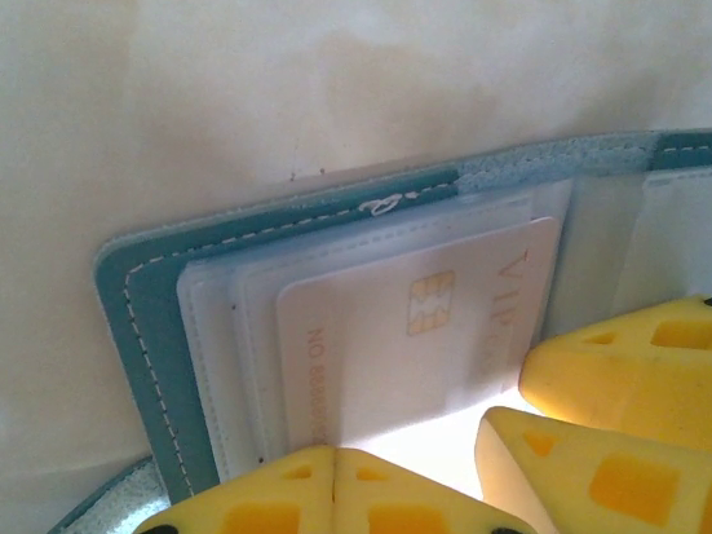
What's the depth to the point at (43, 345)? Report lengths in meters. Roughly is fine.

0.07 m.

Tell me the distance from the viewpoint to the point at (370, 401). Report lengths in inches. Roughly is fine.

4 in.

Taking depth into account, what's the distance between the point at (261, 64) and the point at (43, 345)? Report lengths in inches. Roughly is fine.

2 in.

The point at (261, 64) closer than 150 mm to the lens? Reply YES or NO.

YES.

